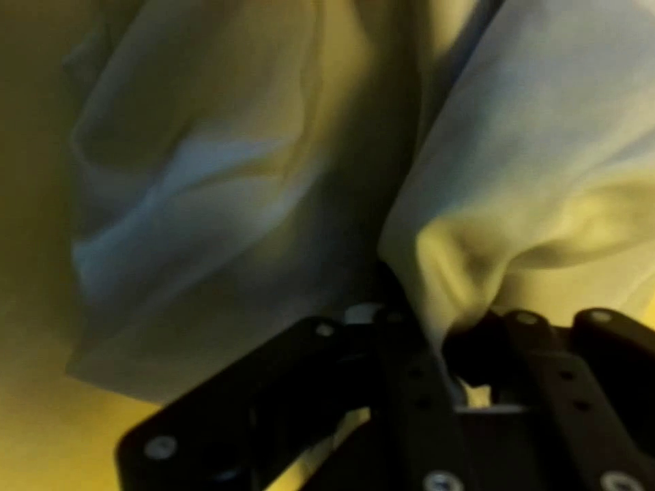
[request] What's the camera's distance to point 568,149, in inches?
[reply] 5.2 inches
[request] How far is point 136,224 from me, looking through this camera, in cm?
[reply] 15.7 centimetres
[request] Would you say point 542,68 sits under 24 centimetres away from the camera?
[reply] yes
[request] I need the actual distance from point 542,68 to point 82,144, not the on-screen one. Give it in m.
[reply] 0.137 metres
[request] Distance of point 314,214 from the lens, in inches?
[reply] 6.5 inches
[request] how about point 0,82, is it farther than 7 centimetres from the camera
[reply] yes
